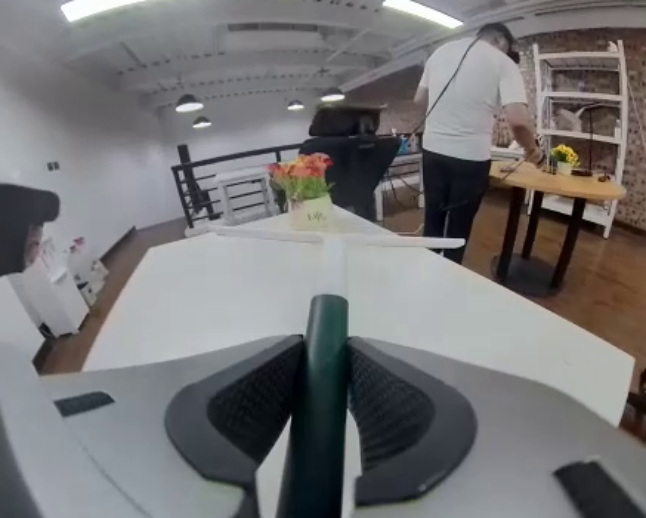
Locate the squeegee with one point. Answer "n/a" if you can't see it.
x=327, y=326
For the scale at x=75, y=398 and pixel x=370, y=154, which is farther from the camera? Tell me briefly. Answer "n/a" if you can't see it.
n/a
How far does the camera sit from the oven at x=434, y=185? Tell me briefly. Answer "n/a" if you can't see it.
n/a
